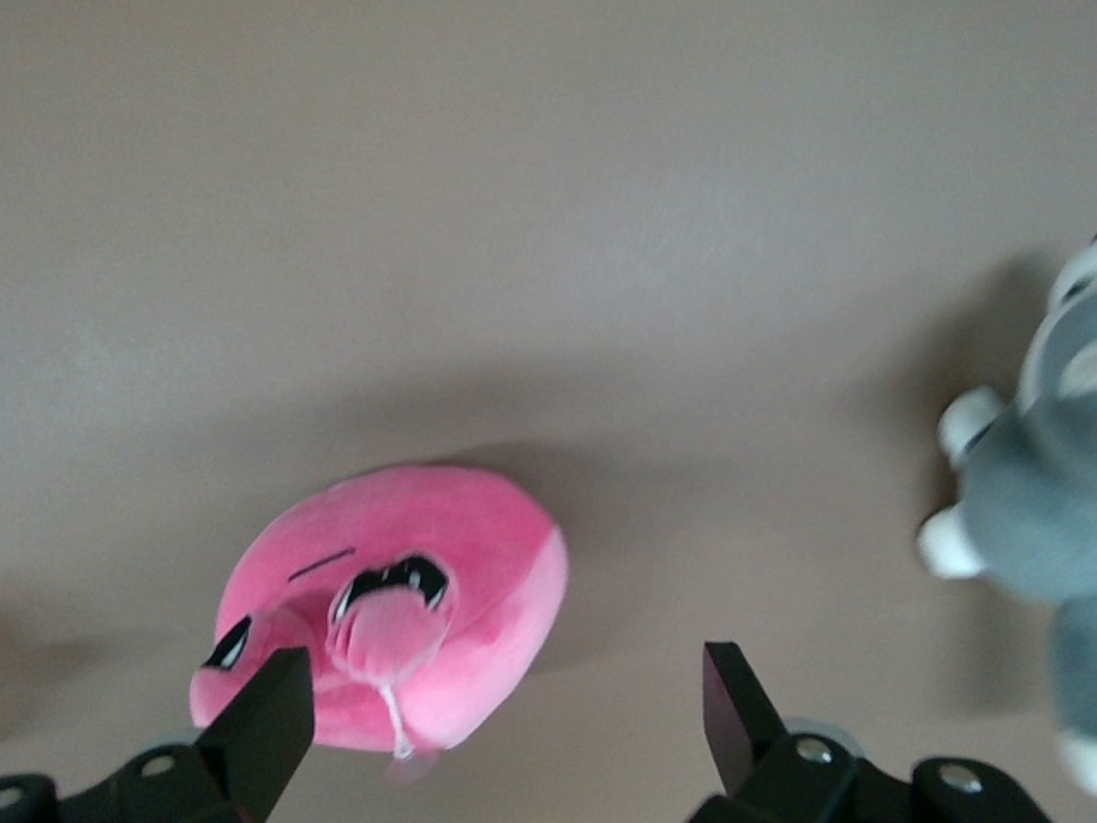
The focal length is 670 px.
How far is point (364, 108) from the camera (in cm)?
39.0
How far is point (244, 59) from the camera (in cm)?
39.0
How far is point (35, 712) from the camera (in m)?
0.459
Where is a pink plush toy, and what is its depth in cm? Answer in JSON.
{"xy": [417, 578], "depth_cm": 25.8}
